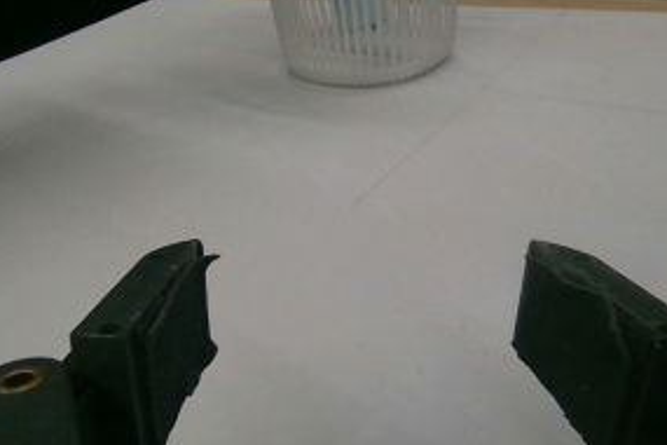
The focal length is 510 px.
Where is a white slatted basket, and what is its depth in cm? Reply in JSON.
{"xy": [366, 31], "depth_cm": 30.2}
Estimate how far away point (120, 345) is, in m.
0.067
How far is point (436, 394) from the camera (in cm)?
15.5
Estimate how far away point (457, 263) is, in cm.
19.6
